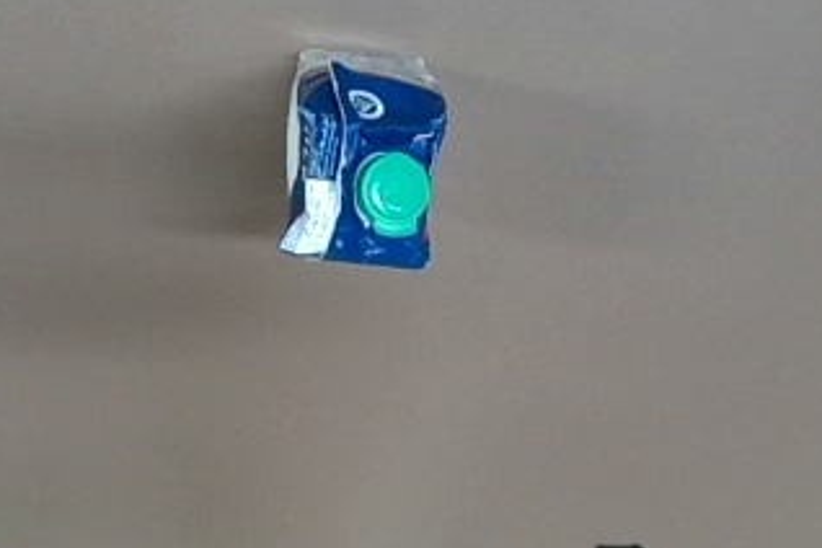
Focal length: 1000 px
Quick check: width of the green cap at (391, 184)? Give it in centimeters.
Best guess: 3.2 cm.
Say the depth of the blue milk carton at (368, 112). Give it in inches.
Looks like 17.3 in.
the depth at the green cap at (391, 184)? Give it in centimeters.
Roughly 42.8 cm.
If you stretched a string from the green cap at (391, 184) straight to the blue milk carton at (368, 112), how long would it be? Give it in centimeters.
The distance is about 3.5 cm.
